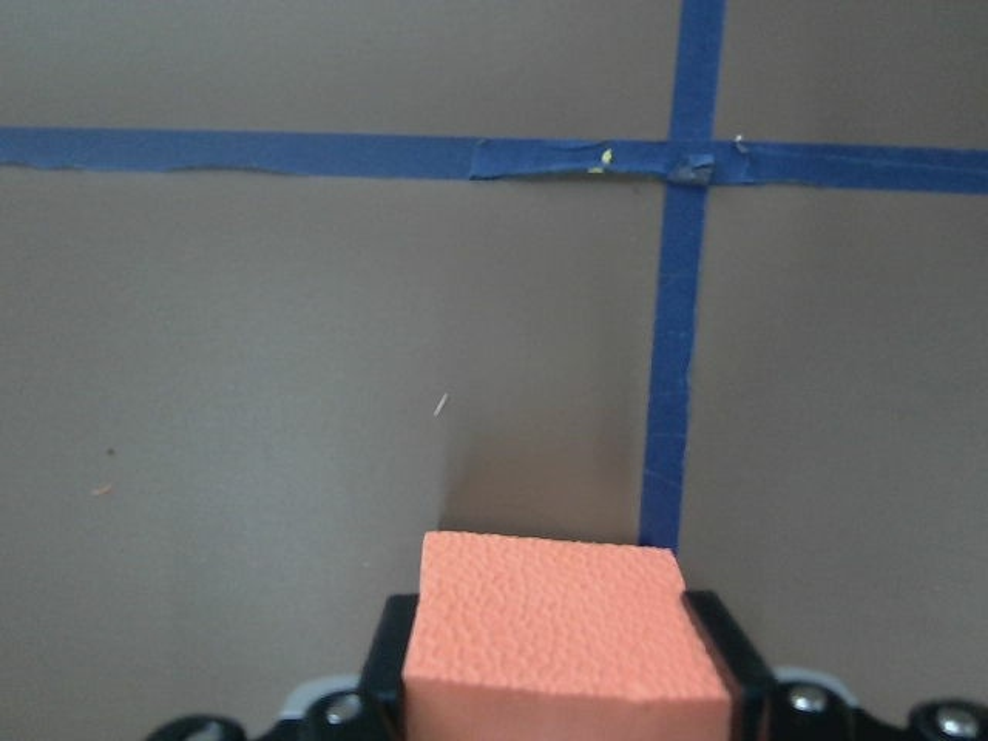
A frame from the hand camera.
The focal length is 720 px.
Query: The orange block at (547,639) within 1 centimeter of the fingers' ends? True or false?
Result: False
